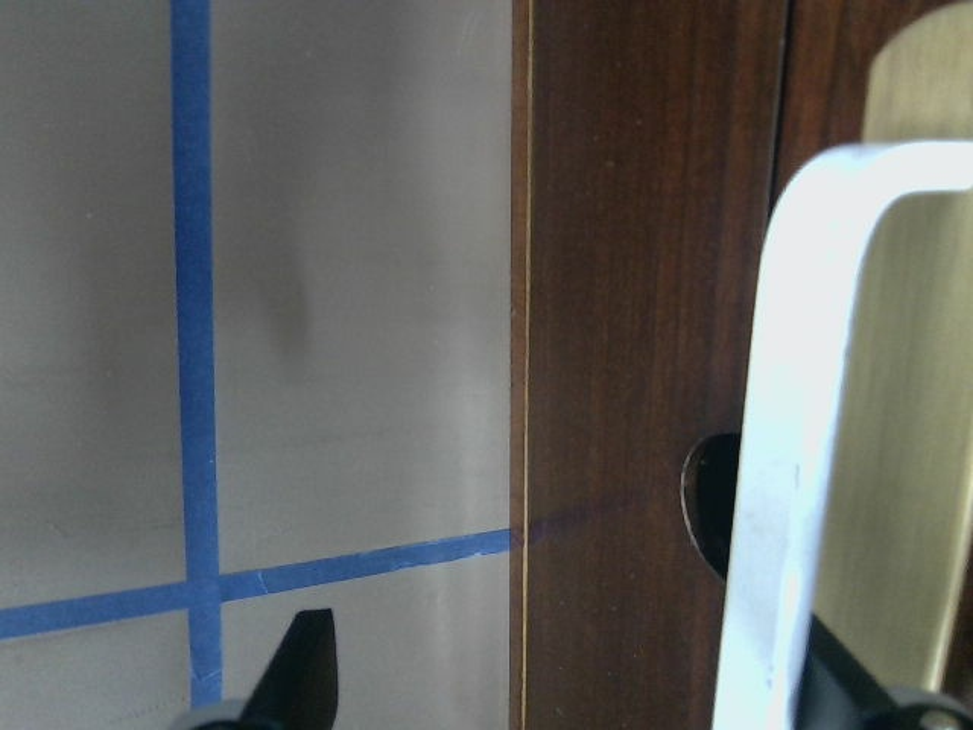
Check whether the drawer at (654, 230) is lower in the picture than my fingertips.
no
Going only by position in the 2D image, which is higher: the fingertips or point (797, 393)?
point (797, 393)
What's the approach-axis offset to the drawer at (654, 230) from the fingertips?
approx. 1.4 inches
